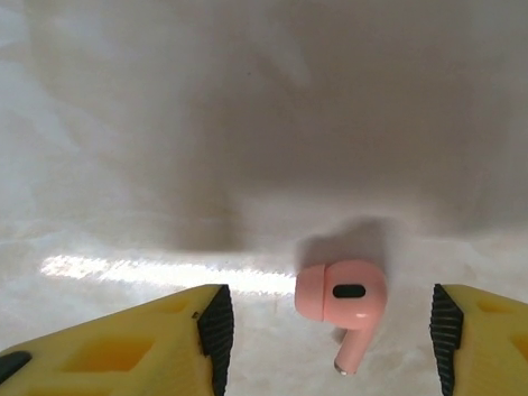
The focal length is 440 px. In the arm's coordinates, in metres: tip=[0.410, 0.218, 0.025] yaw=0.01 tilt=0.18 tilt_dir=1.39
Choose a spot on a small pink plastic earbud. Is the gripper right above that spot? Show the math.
Small pink plastic earbud: pixel (344, 294)
Spot straight below the gripper: (333, 294)
Gap right in the picture ≈ 0.003 m
Gap up in the picture ≈ 0.001 m
Picture right, in the arm's axes = (cos(yaw), sin(yaw)) = (cos(0.01), sin(0.01)) = (1.000, 0.010)
Picture up, in the arm's axes = (-sin(yaw), cos(yaw)) = (-0.010, 1.000)
Move = gap right · picture right + gap up · picture up = 0.003 · (1.000, 0.010) + 0.001 · (-0.010, 1.000) = (0.003, 0.001) m
New position = tip + move = (0.410, 0.218) + (0.003, 0.001) = (0.413, 0.219) m
Length of the move = √(0.003² + 0.001²) = 0.003 m
Lined up (within 0.02 m)? 0.003 < 0.02, so yes
